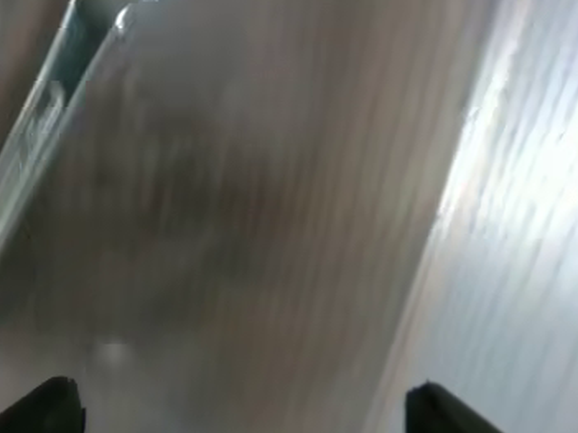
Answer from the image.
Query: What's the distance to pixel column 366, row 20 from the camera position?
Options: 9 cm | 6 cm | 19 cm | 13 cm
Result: 13 cm
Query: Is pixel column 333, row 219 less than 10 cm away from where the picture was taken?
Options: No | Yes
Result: No
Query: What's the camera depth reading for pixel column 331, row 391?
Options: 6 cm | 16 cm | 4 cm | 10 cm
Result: 16 cm
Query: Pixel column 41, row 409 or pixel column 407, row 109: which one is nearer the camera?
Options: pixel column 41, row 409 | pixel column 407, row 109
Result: pixel column 41, row 409
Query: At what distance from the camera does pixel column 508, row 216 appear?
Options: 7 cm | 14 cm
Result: 14 cm
